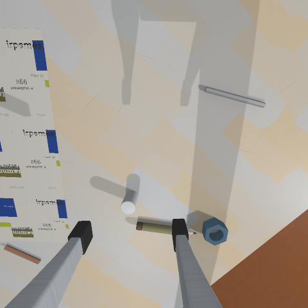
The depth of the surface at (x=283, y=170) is 0.218 metres.
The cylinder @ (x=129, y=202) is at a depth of 0.207 metres.
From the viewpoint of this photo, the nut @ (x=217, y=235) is 0.241 metres away.
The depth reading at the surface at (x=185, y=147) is 0.216 metres.
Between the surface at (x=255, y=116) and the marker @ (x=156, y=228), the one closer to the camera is the surface at (x=255, y=116).
